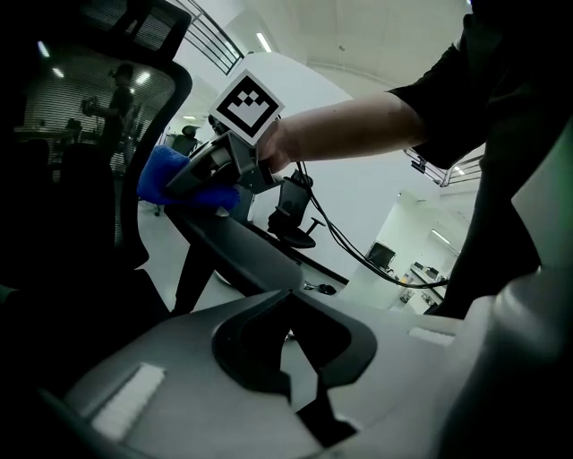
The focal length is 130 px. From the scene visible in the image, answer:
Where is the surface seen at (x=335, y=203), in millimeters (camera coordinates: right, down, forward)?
(604, -275, 1694)

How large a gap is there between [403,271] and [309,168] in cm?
420.5

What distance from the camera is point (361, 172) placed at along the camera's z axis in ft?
5.13

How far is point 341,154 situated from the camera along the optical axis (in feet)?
0.59

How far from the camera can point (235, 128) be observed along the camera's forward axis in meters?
0.12

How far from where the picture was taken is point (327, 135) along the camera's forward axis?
0.524ft

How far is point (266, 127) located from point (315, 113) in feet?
0.25

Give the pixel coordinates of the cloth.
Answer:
(161,176)

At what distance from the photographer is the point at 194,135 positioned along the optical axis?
4.549 ft

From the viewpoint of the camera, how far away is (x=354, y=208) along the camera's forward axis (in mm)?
1650

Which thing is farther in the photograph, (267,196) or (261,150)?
(267,196)

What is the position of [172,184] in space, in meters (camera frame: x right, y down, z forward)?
(-0.153, -0.052, 0.141)

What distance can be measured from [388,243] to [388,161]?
9.226 feet

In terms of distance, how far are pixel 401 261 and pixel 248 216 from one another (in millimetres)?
4376

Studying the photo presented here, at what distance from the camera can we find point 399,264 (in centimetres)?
330.4

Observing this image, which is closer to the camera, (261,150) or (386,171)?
(261,150)

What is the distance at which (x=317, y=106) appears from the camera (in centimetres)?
157.9

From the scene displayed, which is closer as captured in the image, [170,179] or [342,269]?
[170,179]
